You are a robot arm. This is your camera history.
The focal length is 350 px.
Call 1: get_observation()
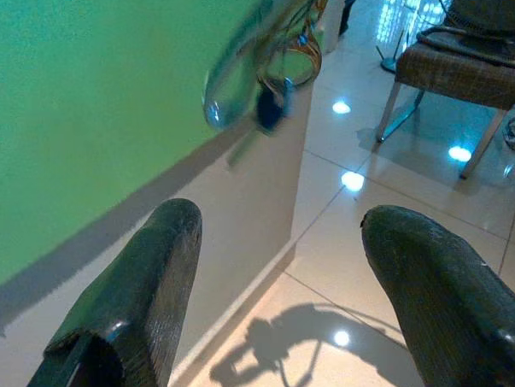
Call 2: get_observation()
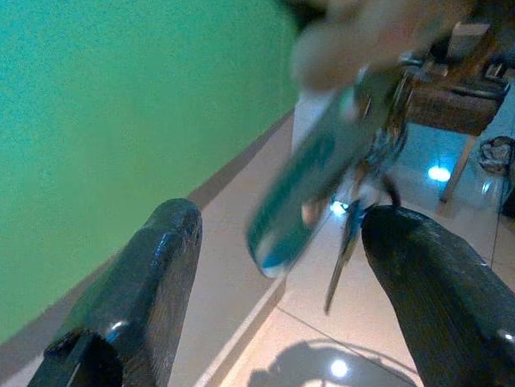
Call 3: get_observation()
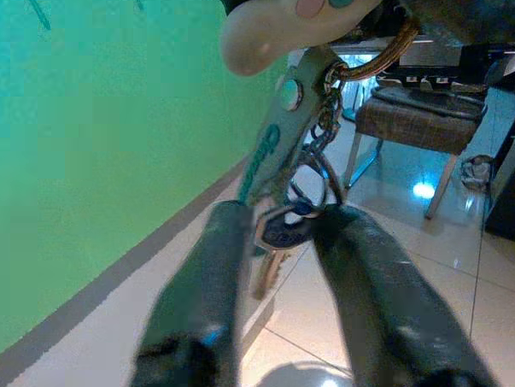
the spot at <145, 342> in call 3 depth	2.6 inches
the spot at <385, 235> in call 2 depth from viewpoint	3.5 inches
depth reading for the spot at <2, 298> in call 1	12.5 inches
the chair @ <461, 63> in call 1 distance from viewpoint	40.9 inches
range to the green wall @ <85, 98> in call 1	11.3 inches
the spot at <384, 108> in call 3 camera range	46.3 inches
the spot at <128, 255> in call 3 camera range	16.3 inches
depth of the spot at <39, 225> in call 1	12.1 inches
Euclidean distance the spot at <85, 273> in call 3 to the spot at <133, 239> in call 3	2.6 inches
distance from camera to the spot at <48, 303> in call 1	14.6 inches
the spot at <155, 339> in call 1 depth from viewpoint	2.5 inches
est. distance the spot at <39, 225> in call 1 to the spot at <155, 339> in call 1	11.7 inches
